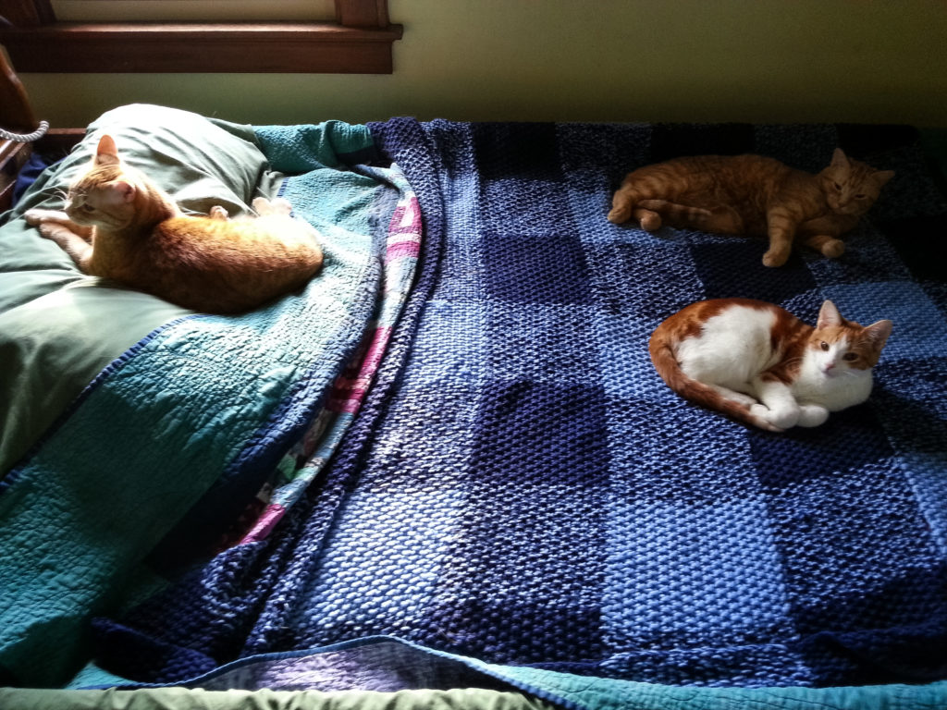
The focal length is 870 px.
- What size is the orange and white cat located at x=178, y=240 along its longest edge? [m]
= 0.46
